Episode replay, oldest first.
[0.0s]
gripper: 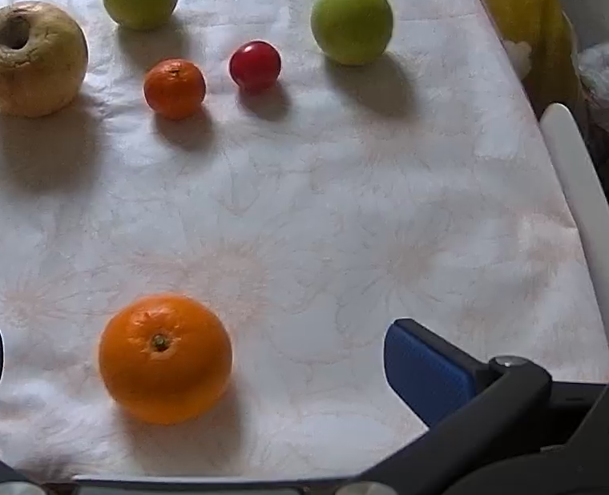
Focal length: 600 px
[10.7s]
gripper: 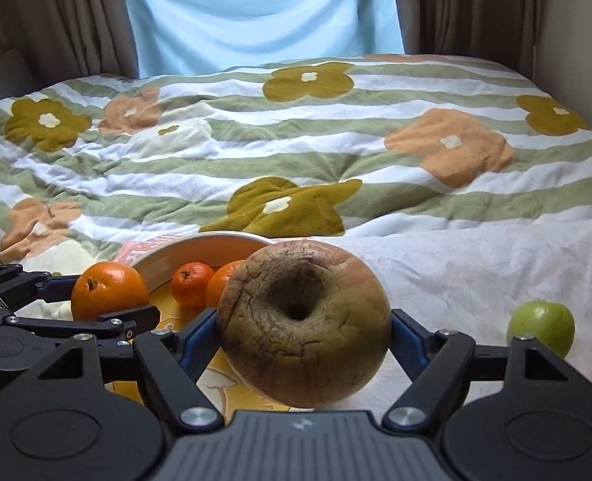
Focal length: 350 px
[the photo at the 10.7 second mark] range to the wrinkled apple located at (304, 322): 11.4 centimeters
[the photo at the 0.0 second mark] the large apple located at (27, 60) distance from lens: 29.3 centimeters
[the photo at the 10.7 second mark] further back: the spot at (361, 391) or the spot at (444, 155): The spot at (444, 155)
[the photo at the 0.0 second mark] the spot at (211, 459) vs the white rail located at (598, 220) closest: The spot at (211, 459)
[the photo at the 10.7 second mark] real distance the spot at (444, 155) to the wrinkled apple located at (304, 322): 66.8 centimeters
